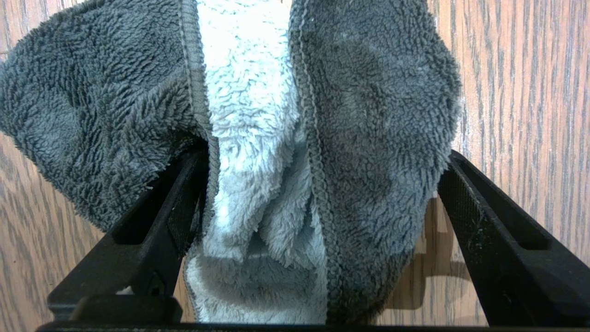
The camera's distance to the surface at <550, 168> comes out to 5.4 inches.
The surface at <437, 228> sits 5.5 inches from the camera.
The range from the camera to the surface at <536, 168> is 5.4 inches.
From where the picture was taken, the surface at <415, 296> is about 5.7 inches away.
The surface at <526, 95> sits 5.3 inches from the camera.
Of the surface at <531, 66> and the surface at <22, 317>, the more distant from the viewpoint is the surface at <22, 317>.
